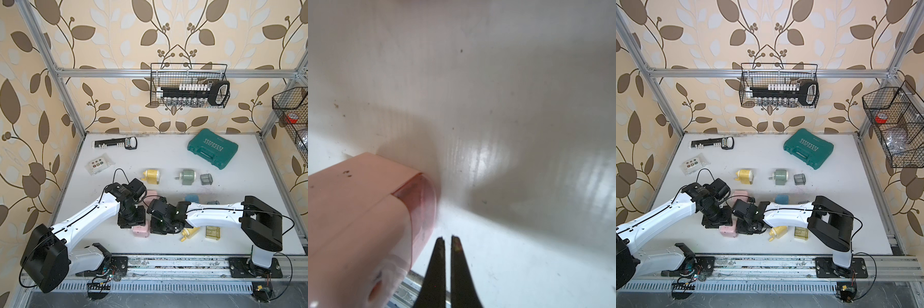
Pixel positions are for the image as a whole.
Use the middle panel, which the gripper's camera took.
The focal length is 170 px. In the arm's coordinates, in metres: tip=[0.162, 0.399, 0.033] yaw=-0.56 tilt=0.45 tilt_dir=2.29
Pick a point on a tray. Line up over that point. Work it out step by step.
Tray: pixel (419, 197)
Where the gripper would land: (463, 220)
Offset right in the picture ≈ -0.023 m
Offset up in the picture ≈ 0.021 m
Picture right, in the arm's axes = (cos(yaw), sin(yaw)) = (cos(-0.56), sin(-0.56)) = (0.847, -0.531)
Picture up, in the arm's axes = (-sin(yaw), cos(yaw)) = (0.531, 0.847)
Move = offset right * picture right + offset up * picture up = -0.023 * (0.847, -0.531) + 0.021 * (0.531, 0.847) = (-0.008, 0.030) m
Goal = tip + move = (0.162, 0.399) + (-0.008, 0.030) = (0.154, 0.429) m
Length of the move = sqrt((-0.008)^2 + 0.030^2) = 0.031 m
Lined up already (within 0.02 m)? 0.031 >= 0.02, so no
